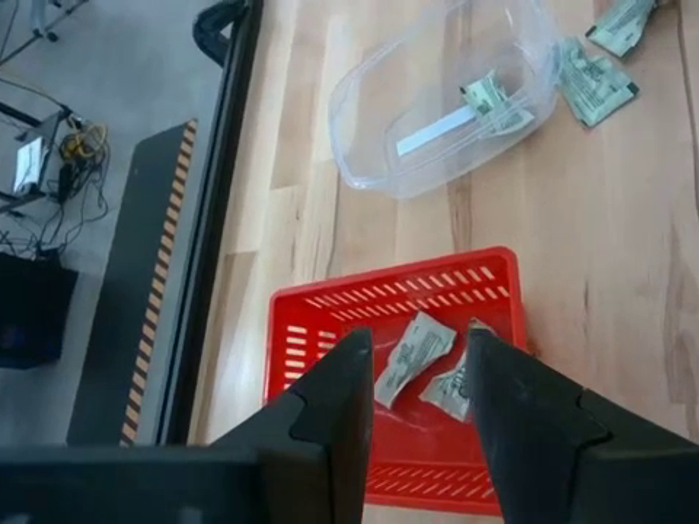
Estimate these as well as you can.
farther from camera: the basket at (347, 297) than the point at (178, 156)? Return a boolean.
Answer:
false
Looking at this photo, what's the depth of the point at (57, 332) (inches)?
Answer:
roughly 85.5 in
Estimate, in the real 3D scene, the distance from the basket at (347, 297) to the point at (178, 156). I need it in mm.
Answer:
roughly 1983 mm
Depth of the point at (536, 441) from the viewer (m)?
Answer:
roughly 0.068 m
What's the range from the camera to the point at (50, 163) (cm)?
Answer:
roughly 270.4 cm
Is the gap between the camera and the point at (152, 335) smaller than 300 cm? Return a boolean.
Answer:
true
